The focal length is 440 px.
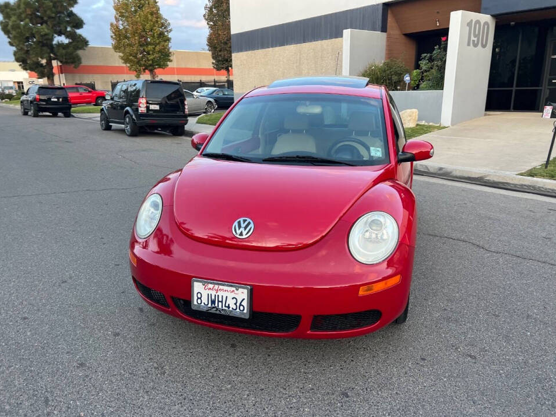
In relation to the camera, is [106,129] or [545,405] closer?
[545,405]

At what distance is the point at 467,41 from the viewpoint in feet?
43.6

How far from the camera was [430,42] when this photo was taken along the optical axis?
1900 centimetres

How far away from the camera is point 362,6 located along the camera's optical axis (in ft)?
60.3

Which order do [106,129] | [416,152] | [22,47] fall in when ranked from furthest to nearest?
[22,47] > [106,129] > [416,152]

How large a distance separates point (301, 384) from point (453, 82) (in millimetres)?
12829

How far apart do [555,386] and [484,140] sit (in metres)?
9.76

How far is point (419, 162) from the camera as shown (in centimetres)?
880

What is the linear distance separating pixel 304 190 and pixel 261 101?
155cm

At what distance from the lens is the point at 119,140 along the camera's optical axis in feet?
43.3

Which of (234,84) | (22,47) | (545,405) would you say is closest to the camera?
(545,405)

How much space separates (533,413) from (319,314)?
3.72ft

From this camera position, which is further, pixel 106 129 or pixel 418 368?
pixel 106 129

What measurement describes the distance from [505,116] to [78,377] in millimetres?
15433

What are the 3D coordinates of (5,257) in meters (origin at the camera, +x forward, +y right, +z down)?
(4.09, -2.54, 0.45)

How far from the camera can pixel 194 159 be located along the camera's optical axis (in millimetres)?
3437

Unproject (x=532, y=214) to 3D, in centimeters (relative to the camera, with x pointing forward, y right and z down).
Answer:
(559, 324, 7)

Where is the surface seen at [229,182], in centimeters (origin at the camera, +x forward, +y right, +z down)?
(285, -32, -17)

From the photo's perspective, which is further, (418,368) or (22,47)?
(22,47)

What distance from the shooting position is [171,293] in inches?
96.1

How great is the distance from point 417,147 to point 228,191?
5.43ft

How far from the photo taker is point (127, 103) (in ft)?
46.4

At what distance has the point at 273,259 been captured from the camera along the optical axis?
7.62ft
